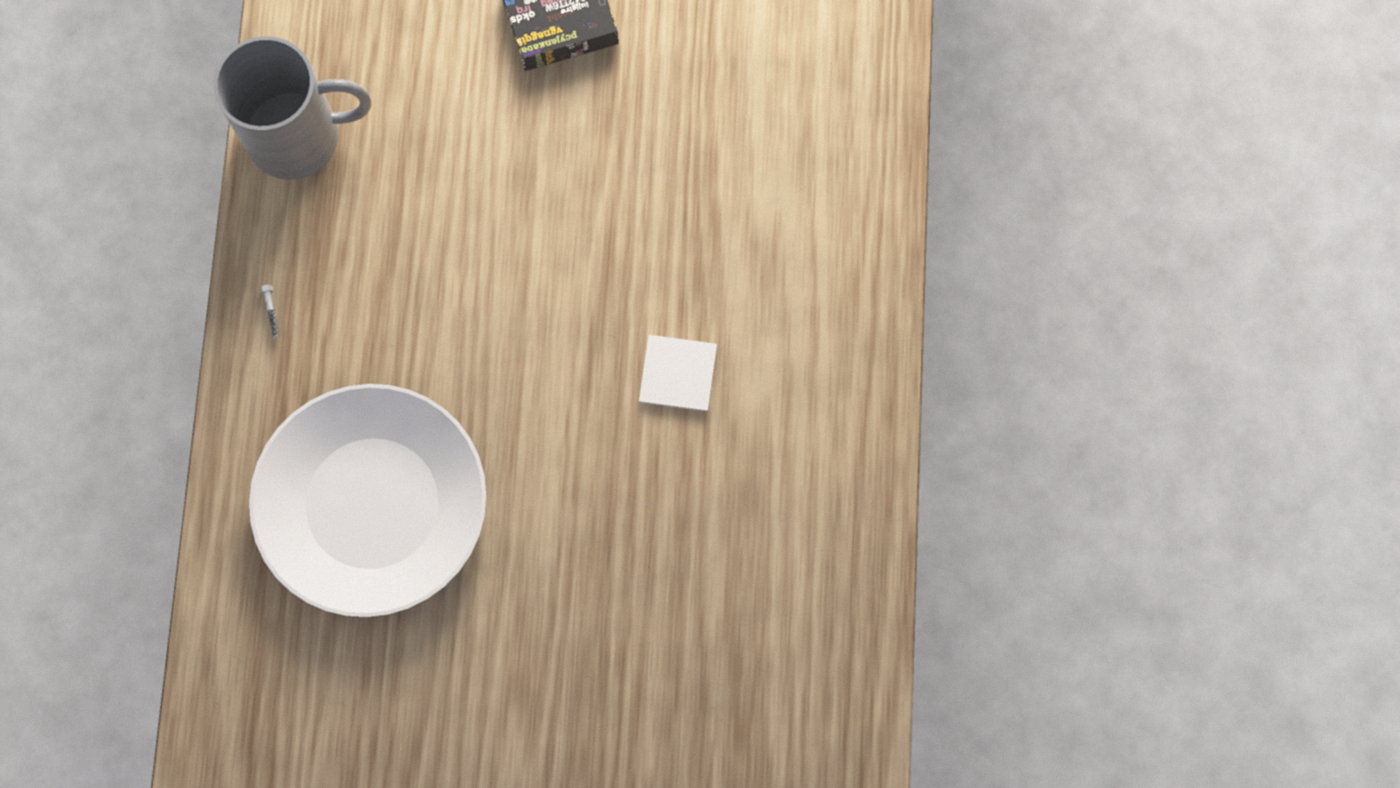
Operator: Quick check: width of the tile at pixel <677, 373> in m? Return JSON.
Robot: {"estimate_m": 0.05}
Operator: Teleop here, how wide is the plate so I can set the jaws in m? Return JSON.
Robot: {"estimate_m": 0.19}
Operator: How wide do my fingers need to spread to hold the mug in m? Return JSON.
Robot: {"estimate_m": 0.12}
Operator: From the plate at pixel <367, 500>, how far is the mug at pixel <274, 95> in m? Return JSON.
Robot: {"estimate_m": 0.36}
